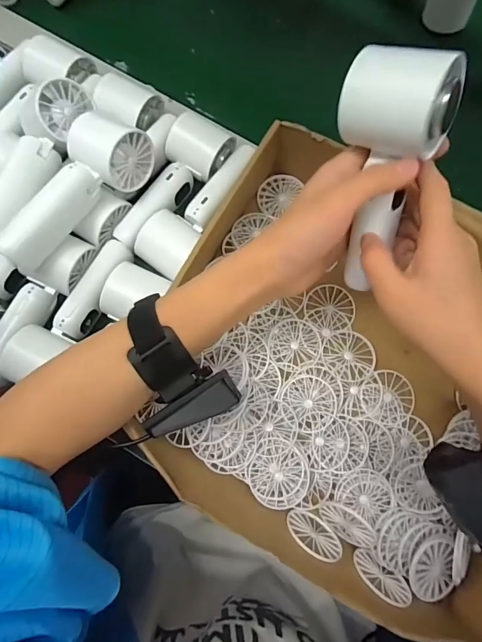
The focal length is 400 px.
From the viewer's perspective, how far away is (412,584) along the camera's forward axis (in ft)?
1.086

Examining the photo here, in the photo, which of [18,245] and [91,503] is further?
[91,503]

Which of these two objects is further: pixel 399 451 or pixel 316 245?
pixel 399 451

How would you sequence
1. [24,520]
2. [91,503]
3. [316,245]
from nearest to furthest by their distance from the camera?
[24,520], [316,245], [91,503]

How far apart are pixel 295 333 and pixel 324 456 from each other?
0.381ft

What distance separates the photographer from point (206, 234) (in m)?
0.342

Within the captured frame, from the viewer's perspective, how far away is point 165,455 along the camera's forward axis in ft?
1.120

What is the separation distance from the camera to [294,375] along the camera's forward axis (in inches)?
14.99

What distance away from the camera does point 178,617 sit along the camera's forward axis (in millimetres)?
327

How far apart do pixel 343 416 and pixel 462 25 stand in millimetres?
484

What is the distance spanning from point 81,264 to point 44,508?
0.218 m

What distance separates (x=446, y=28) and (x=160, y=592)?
26.84 inches

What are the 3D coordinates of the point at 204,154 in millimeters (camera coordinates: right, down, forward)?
(-37, -170, 410)

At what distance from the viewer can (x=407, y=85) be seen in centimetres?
21.1

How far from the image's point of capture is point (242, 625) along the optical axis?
0.938ft

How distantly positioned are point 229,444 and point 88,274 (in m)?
0.201

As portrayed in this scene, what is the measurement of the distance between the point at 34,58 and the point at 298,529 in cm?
52.5

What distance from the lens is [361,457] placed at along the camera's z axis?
0.361 m

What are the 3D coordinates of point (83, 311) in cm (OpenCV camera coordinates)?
(-14.2, -0.8, 36.3)

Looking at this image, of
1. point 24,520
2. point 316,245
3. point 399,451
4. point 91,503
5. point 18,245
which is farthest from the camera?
point 91,503

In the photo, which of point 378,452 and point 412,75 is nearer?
point 412,75

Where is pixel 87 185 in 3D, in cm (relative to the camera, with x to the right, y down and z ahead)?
(-13.3, -11.7, 34.6)

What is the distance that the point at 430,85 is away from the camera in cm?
20.7
